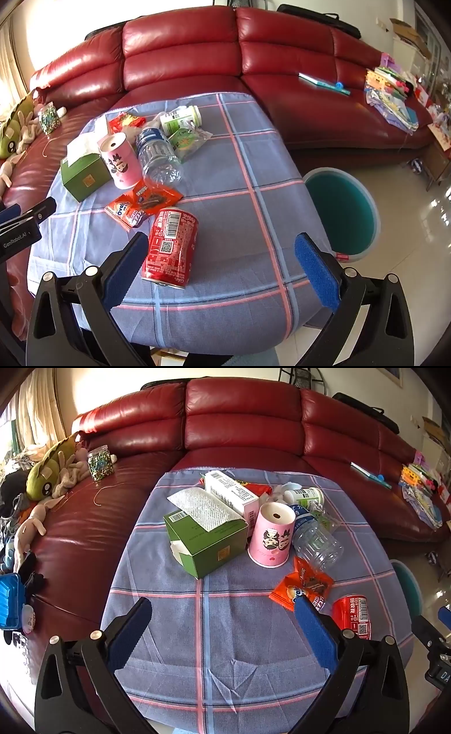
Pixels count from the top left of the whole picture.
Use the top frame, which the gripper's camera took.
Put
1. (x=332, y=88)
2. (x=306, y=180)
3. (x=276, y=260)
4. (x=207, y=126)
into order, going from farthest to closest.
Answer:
(x=332, y=88), (x=207, y=126), (x=306, y=180), (x=276, y=260)

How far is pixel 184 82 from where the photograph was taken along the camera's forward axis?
0.79m

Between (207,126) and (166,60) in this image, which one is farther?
(166,60)

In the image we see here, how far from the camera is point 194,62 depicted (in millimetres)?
825

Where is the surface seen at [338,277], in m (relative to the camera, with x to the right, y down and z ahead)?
(0.053, 0.043, 0.062)

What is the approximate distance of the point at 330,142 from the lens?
62.2 centimetres

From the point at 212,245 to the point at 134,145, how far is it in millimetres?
250

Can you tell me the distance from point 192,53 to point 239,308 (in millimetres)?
1105

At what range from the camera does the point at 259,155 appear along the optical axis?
342mm

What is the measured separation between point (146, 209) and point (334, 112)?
80.0 centimetres

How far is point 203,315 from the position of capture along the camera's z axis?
0.17 m

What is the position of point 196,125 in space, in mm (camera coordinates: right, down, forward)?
(-59, -120, 356)

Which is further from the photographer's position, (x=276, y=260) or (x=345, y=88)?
(x=345, y=88)

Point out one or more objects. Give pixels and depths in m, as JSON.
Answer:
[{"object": "glossy red leather sofa", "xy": [179, 45], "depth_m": 0.785}, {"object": "round teal bin", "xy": [342, 211], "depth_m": 0.430}, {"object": "woven plaid cloth", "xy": [225, 217], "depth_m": 0.260}]

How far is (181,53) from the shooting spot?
797mm

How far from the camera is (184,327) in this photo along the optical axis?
0.527ft

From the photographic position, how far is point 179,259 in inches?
6.92

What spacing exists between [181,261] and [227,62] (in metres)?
1.03
